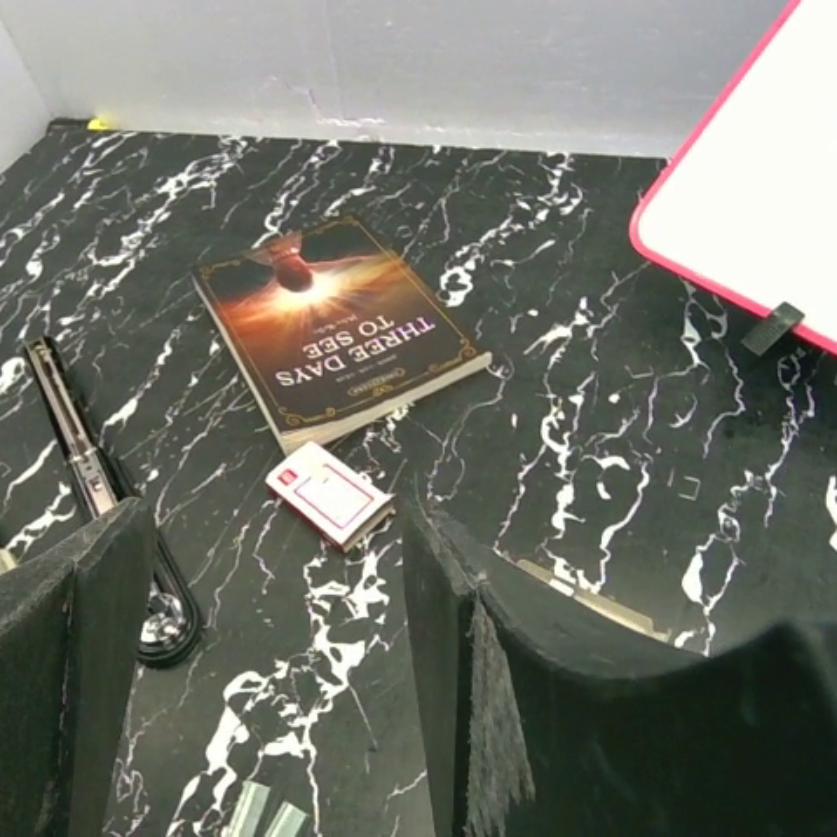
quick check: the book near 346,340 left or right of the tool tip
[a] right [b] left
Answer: a
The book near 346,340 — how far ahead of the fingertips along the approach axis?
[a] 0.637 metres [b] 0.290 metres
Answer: b
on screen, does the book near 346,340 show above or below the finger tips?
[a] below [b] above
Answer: b
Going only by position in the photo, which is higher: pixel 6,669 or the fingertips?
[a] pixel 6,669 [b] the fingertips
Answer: b
